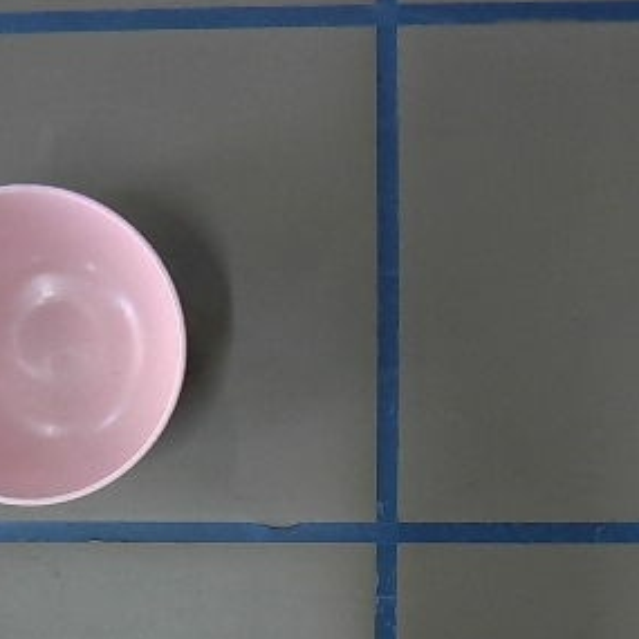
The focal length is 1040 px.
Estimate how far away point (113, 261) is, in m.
0.458
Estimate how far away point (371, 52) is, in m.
0.476
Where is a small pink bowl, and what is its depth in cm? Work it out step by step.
Position in the image: (25, 328)
Edge pixels: (28, 187), (28, 503)
Apparent span = 503 − 187 = 316 px
Physical span ≈ 13.3 cm
Depth = focal length × physical span ÷ apparent span = 1040 × 13.3 ÷ 316 = 43.8 cm
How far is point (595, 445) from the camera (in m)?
0.482
